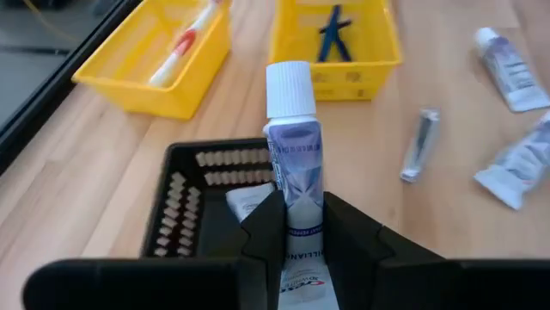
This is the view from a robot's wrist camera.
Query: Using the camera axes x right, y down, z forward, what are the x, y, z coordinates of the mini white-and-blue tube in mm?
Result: 5, -5, 87
